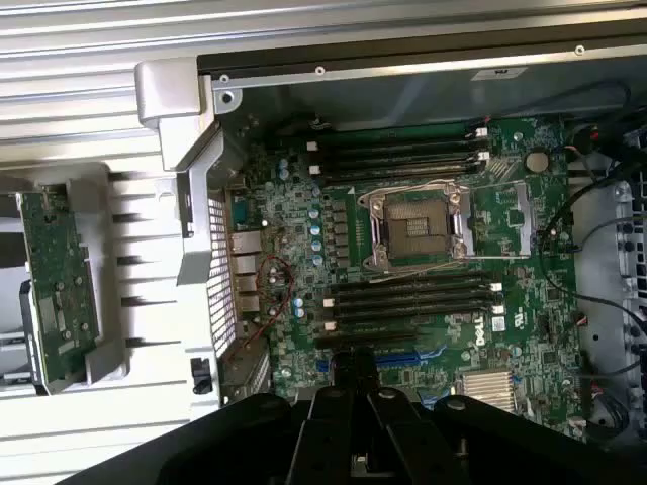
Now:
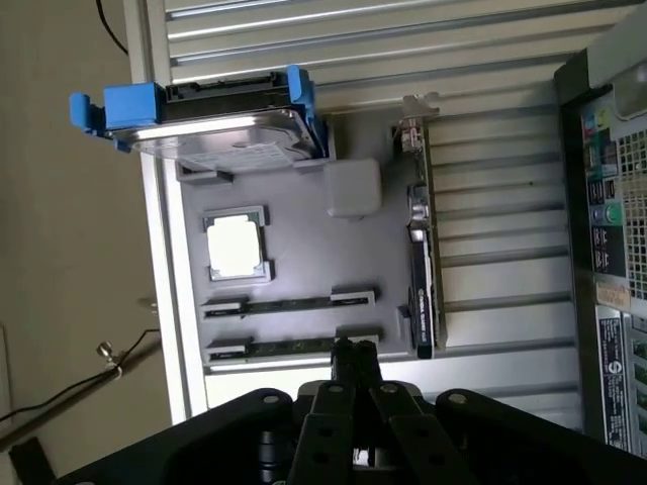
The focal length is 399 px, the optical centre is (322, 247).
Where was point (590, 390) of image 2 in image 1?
hidden
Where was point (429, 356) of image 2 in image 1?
[46, 393]
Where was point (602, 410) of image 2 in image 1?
hidden
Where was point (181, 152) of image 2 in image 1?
out of view
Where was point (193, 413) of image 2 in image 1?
out of view
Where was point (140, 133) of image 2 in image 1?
out of view
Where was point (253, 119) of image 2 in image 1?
out of view
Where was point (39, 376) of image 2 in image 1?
out of view
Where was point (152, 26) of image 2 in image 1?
out of view
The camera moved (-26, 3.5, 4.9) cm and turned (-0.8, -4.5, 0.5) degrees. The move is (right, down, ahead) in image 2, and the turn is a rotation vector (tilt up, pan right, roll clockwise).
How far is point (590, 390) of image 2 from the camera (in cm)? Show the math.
Same point in image 1: hidden, so can't triangulate
Depth by eye ≈ 31.8 cm
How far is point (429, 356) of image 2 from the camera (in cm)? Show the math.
Same point in image 1: (46, 393)
Lens distortion: small
Corrected for the turn = (46, 393) rotated by (0.8, 4.5, -0.5) degrees = (92, 382)
Shift in x = 92 - 429 = -337 px
Pixels from centre = 92 - 322 = -230 px
Depth = (focal length · move right - pixels from centre · move ahead) / shift = (399 · (-26) - (-230) · 4.9) / (-337) = (-10374 - (-1127)) / (-337) = -9247 / (-337) = 27.4 cm
